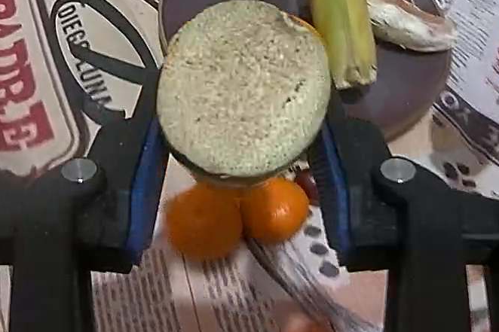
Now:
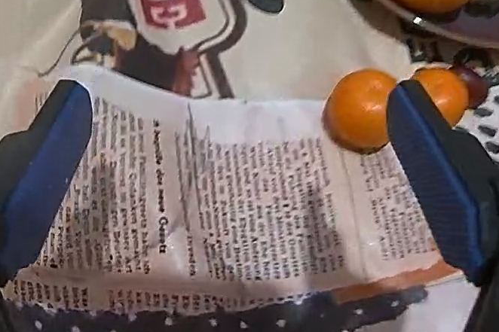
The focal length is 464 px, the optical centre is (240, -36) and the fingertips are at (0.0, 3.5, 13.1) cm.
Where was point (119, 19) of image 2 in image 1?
out of view
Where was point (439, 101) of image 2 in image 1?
[278, 211]
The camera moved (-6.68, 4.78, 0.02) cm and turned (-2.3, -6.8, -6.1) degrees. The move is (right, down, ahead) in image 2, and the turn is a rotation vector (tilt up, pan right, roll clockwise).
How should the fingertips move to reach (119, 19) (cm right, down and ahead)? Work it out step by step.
Match in image 1: out of view, so can't triangulate
Depth by eye ~ 21.7 cm
Right of the camera ~ -5.8 cm
Down from the camera ~ 2.7 cm
Offset = (right, down, depth) - fingertips = (-5.8, 2.7, 21.7) - (0.0, 3.5, 13.1) = (-5.8, -0.8, 8.6) cm
Between the fingers? no
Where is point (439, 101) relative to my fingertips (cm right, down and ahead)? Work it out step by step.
Match in image 1: (278, 211)
Lens distortion: too large to triangulate
Depth by eye ~ 19.7 cm
Right of the camera ~ 9.3 cm
Down from the camera ~ 6.4 cm
Offset = (right, down, depth) - fingertips = (9.3, 6.4, 19.7) - (0.0, 3.5, 13.1) = (9.3, 2.9, 6.6) cm
Between the fingers? no
